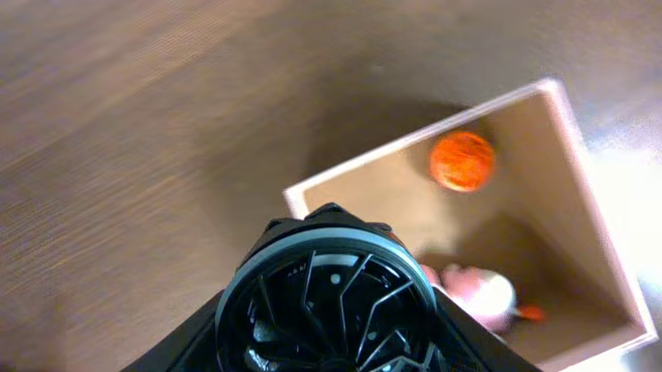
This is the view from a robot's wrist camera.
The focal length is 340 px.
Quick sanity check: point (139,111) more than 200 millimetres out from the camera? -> yes
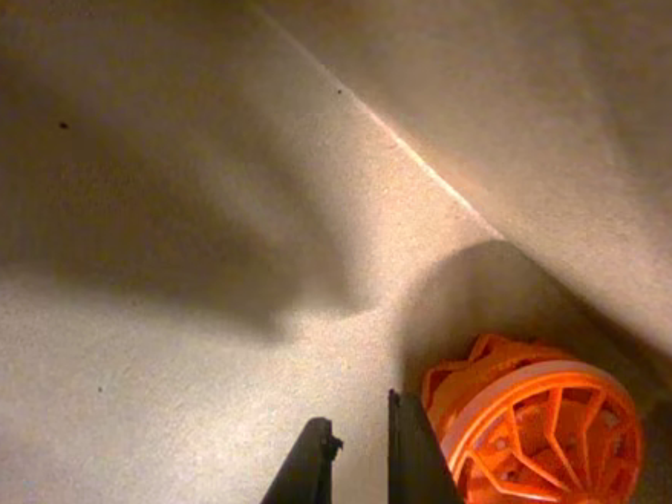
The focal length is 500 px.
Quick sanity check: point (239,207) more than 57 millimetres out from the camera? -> yes
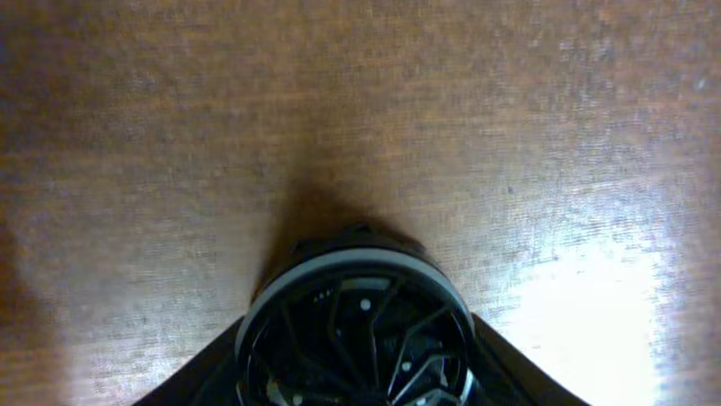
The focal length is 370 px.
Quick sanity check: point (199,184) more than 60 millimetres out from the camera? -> yes
